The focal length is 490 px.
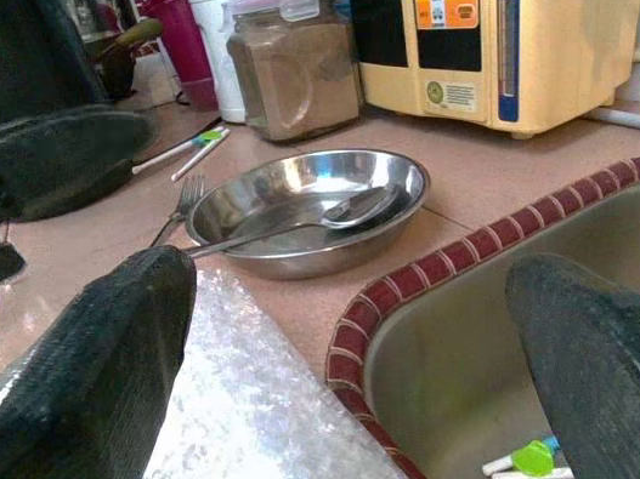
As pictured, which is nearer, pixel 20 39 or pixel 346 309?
pixel 346 309

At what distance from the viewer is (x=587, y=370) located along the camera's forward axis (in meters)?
0.071

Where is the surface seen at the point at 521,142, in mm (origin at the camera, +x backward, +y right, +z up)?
(-400, 166, 80)

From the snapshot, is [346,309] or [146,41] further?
[146,41]

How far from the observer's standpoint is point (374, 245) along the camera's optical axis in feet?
0.893

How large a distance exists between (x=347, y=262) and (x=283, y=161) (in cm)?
13.5

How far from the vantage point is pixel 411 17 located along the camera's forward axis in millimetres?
410

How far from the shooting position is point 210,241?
11.99 inches

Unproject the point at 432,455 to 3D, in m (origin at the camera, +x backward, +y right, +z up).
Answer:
(-0.317, 0.074, -0.143)

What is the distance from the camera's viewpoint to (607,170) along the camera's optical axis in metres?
0.333

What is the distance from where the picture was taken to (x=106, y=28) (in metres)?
0.614

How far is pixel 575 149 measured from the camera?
37.1cm

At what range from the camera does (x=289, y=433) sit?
5.54 inches

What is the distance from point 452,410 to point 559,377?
0.855 feet

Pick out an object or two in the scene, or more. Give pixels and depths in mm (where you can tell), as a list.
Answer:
- spoon (305,222): 336 mm
- fork (183,197)
- green-tipped stick (533,457): 321 mm

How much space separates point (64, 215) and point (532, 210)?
41.5cm

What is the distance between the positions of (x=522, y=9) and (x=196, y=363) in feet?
1.009

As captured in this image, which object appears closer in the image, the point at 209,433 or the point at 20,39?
the point at 209,433
